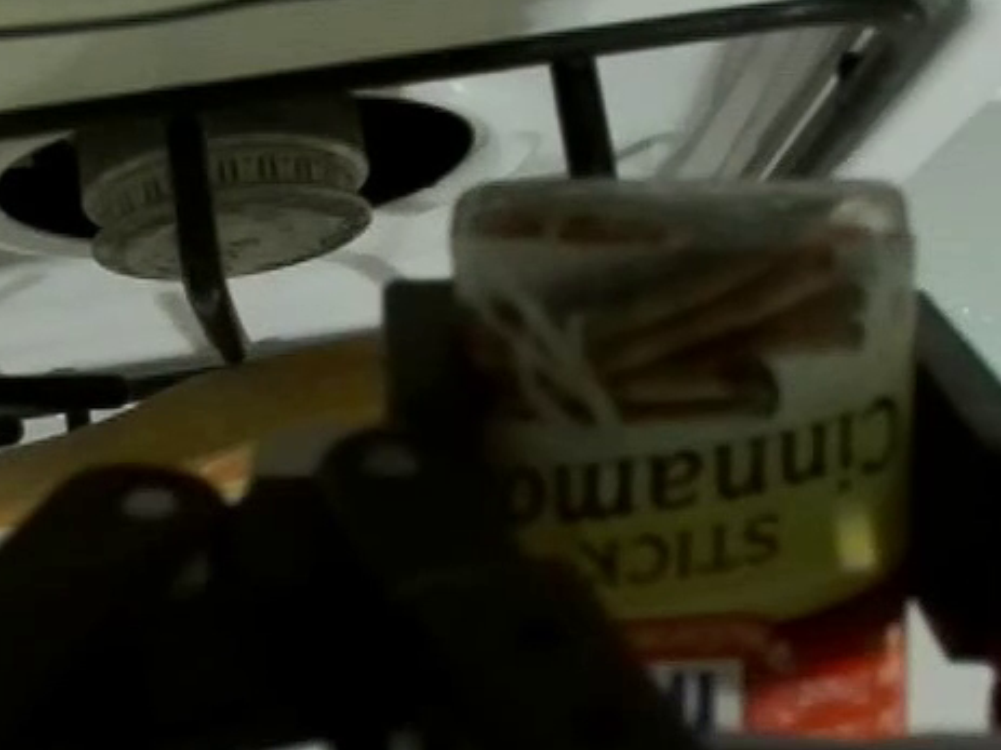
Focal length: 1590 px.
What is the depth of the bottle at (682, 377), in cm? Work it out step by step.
Actual size ≈ 4.5 cm
Edge pixels: (679, 668), (685, 179)
Size in pixels = √((685 − 679)² + (668 − 179)²) = 489 px
Depth = focal length × actual size / size in pixels = 1590 × 4.5 / 489 = 14.6 cm
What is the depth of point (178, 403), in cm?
26.7
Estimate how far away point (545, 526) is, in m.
0.145
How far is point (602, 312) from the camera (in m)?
0.143
